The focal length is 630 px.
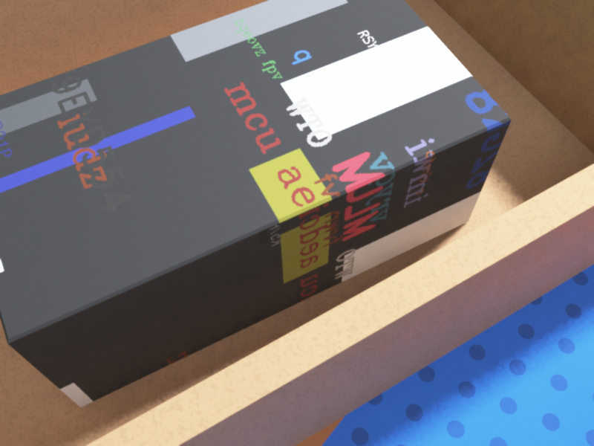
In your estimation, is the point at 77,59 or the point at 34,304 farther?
the point at 77,59

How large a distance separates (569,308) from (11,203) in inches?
8.00

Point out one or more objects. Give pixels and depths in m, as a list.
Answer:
- box (226,181): 0.194 m

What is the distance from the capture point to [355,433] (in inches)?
8.72

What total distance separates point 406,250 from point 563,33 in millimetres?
112

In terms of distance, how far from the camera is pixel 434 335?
7.91 inches

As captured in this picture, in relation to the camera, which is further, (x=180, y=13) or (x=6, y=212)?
(x=180, y=13)

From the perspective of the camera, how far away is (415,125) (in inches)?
8.03

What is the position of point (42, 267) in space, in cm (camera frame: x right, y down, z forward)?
(-7.2, 1.3, 17.9)

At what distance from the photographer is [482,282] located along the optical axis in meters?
0.18

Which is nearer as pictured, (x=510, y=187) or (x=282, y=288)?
(x=282, y=288)

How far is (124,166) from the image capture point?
0.645ft

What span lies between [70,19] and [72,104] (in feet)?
0.25

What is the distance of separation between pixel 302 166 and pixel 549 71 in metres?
0.15

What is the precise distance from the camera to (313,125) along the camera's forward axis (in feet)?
0.67

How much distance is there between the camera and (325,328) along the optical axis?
161mm

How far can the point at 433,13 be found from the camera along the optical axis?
32.6cm

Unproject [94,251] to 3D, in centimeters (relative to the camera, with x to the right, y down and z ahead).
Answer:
(-5.8, 0.8, 18.1)
